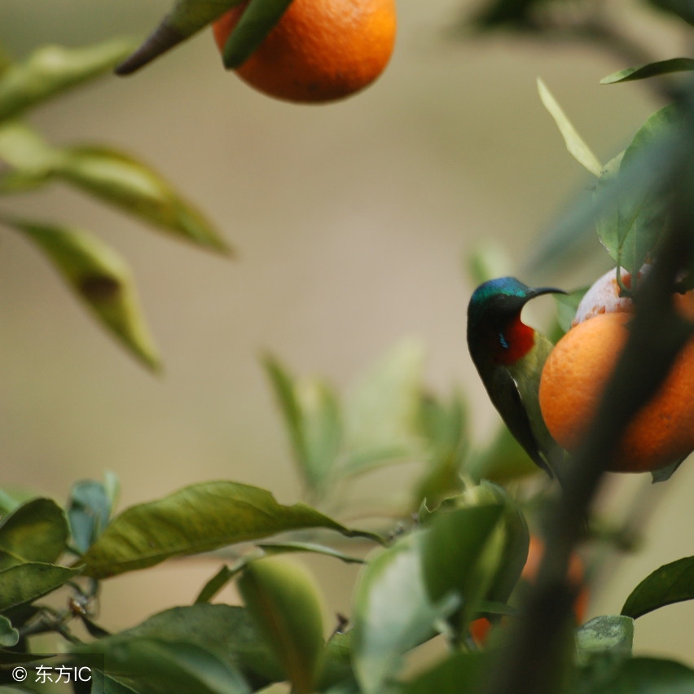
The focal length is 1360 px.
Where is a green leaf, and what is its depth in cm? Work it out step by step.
Location: (197, 525)
Edges: (85, 555), (379, 538)
Size in the image = sqrt((379 - 85)**2 + (555 - 538)**2) = 294 px
True size ~ 9.3 cm
Depth = focal length * true size / size in the image = 1360 * 9.3 / 294 = 43.0 cm
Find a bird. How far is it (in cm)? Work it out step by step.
Location: (513, 362)
Edges: (490, 279), (551, 475)
Size in the image = sqrt((551 - 490)**2 + (475 - 279)**2) = 205 px
True size ~ 8.3 cm
Depth = focal length * true size / size in the image = 1360 * 8.3 / 205 = 55.1 cm
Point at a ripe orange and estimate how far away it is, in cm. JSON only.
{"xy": [587, 388], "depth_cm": 39.5}
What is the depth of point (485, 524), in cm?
32.8
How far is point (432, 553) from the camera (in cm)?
33.0
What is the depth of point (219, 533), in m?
0.435
